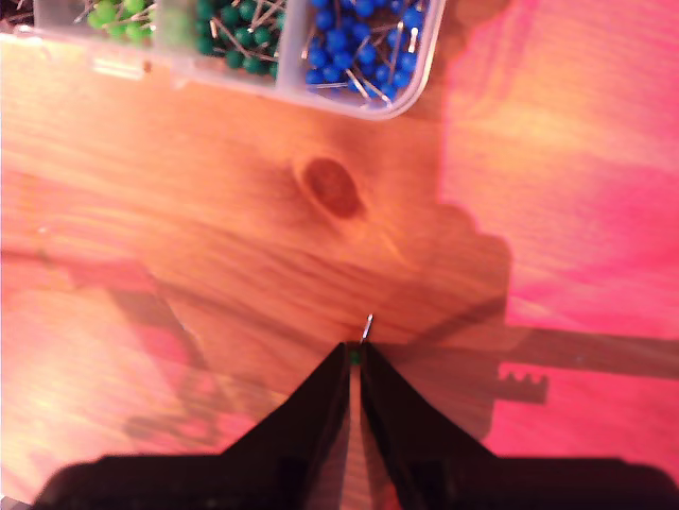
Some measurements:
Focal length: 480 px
Q: Check whether the distance from the camera to the surface at [173, 224] exceeds 0.2 m.
A: nope
Q: What depth does the camera see the surface at [540, 162] at (m)?
A: 0.106 m
Q: Give the depth of the surface at [552, 106] relative to the camera. (in m)
A: 0.101 m
Q: How far is the surface at [540, 162] to the surface at [334, 157] (m)?
A: 0.046 m
Q: The surface at [437, 234] is how far from the camera (m)?
A: 0.116 m
